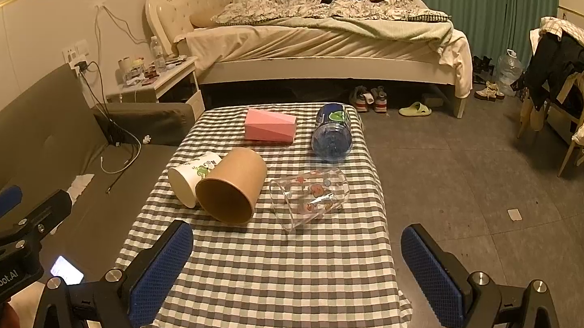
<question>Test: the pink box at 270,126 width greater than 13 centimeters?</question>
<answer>no</answer>
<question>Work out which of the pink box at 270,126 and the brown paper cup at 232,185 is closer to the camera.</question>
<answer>Looks like the brown paper cup.</answer>
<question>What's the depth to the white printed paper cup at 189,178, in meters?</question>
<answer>Looks like 0.341 meters.</answer>
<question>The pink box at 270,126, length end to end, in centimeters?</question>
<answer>I'd guess 9.9 centimeters.</answer>
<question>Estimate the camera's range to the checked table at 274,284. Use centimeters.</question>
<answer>It's 27.1 centimeters away.</answer>
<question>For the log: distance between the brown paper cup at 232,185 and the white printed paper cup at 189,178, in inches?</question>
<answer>3.4 inches or so.</answer>
